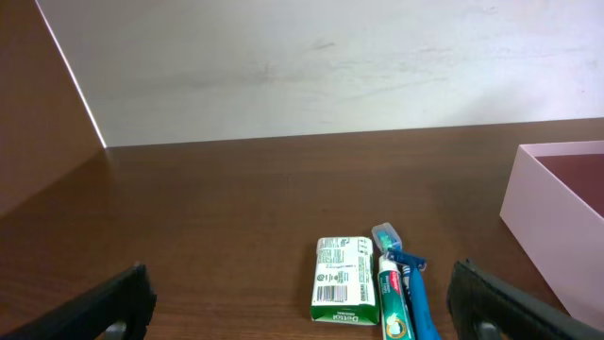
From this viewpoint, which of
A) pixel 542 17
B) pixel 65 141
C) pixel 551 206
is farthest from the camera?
pixel 65 141

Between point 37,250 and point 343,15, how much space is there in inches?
22.37

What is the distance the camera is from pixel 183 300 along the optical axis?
0.305 metres

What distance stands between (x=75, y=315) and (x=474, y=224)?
15.04 inches

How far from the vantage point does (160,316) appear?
0.291 m

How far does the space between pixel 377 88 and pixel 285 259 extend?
0.375 m

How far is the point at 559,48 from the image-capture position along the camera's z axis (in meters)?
0.505

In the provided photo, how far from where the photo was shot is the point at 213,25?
0.543 metres

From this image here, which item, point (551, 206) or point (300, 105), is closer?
point (551, 206)

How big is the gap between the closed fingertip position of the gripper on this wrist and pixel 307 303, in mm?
213

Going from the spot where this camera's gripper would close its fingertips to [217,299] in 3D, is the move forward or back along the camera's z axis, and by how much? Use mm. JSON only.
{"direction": "forward", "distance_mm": 206}

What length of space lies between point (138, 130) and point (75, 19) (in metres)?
0.228

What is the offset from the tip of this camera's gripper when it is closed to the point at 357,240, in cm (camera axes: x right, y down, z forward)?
(5.6, 3.7, 21.5)

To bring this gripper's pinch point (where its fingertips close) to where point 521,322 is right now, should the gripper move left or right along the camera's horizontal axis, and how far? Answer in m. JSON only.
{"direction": "right", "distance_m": 0.048}

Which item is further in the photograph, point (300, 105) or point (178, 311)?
point (300, 105)

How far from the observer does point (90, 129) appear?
2.150 feet

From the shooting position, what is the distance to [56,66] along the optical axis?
58.5 cm

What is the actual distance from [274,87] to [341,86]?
0.418ft

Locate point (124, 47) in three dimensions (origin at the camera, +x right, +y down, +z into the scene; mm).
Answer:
(-340, -234, 579)

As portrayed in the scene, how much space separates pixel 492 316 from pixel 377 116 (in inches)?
21.68

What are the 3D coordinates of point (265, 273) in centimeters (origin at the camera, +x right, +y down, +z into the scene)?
(-3.9, 10.9, 32.5)

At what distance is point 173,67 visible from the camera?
1.930ft

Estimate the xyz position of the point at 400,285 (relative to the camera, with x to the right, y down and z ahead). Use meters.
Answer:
(0.086, 0.101, 0.269)

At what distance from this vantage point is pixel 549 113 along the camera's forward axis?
560 millimetres

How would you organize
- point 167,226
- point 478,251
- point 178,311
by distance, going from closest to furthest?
point 178,311
point 478,251
point 167,226

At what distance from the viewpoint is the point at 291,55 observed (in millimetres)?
555

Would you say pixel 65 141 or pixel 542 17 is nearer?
pixel 542 17
